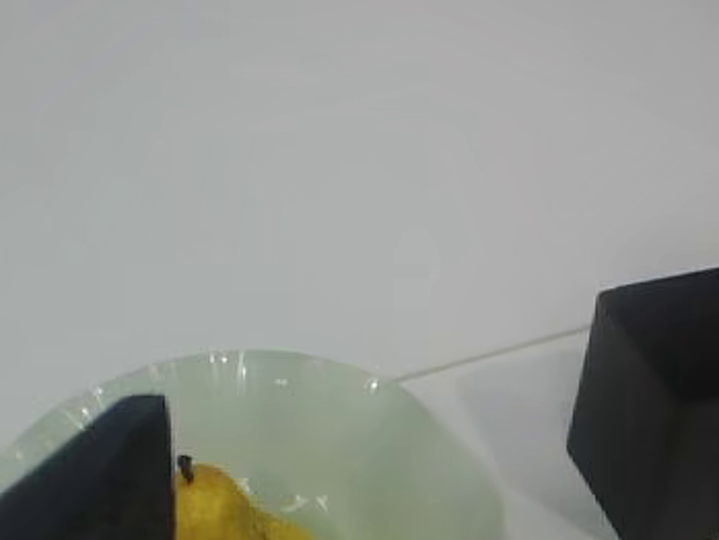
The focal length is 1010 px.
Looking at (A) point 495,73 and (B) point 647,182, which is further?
(A) point 495,73

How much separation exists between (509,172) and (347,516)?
0.32 m

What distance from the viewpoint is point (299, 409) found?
0.48 m

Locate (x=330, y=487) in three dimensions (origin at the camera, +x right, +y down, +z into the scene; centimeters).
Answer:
(-1.3, 10.0, 47.8)

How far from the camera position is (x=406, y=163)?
0.72 meters

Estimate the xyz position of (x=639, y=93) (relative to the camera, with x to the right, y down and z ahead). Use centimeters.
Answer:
(22.7, -14.3, 80.2)

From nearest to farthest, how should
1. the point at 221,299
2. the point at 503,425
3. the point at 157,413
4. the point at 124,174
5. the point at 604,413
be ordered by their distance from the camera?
the point at 157,413 < the point at 604,413 < the point at 503,425 < the point at 221,299 < the point at 124,174

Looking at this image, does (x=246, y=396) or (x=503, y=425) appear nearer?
(x=246, y=396)

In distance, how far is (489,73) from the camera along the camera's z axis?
82.4cm

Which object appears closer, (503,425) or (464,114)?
(503,425)

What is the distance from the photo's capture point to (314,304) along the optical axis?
1.960 ft

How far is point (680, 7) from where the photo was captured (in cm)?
93.6

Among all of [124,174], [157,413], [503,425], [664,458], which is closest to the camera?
[157,413]

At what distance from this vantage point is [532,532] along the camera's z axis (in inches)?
18.78

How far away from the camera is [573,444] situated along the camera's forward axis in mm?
504

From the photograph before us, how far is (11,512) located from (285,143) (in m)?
0.65

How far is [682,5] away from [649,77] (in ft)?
0.52

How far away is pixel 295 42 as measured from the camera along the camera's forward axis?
2.813 ft

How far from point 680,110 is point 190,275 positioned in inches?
16.27

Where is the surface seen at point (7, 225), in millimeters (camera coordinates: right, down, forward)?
(-218, -29, 651)

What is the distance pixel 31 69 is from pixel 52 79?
0.079 ft

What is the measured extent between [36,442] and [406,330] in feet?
0.70

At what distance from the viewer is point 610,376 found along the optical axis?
449 mm
